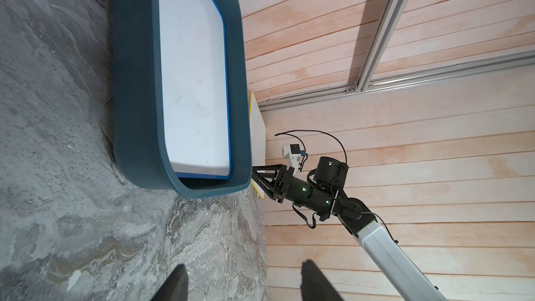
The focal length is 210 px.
how far r the fingers from the storage box seen at x=133, y=90
[A] 156 millimetres
[B] 313 millimetres
-> A
Check whether the end effector's approach axis comes within 40 millimetres of the blue-rimmed whiteboard seen at x=194, y=73.
[A] Yes
[B] No
-> B
Let me know the depth of the blue-rimmed whiteboard seen at x=194, y=73.
[A] 308 millimetres
[B] 150 millimetres
-> A
